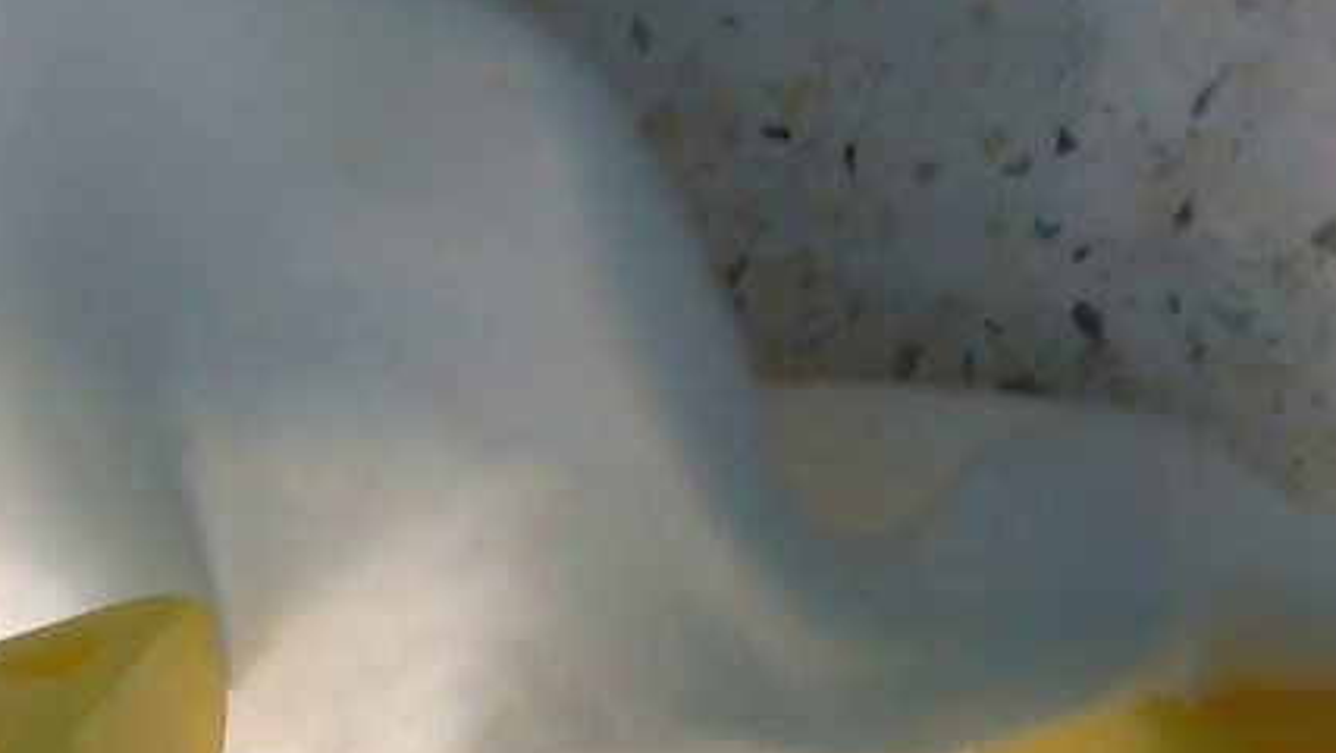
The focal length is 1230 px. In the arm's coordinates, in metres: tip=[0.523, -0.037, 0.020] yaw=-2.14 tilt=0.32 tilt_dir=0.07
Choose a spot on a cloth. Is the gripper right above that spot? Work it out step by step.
Cloth: at (76, 236)
Where the gripper would land: (606, 657)
Offset right in the image ≈ -0.042 m
Offset up in the image ≈ 0.032 m
Image right, in the arm's axes = (cos(yaw), sin(yaw)) = (cos(-2.14), sin(-2.14)) = (-0.539, -0.842)
Image up, in the arm's axes = (-sin(yaw), cos(yaw)) = (0.842, -0.539)
Move = offset right · image right + offset up · image up = -0.042 · (-0.539, -0.842) + 0.032 · (0.842, -0.539) = (0.050, 0.018) m
Goal = tip + move = (0.523, -0.037) + (0.050, 0.018) = (0.573, -0.019) m
Distance to move = √(0.050² + 0.018²) = 0.053 m
Lined up (within 0.02 m)? 0.053 ≥ 0.02, so no
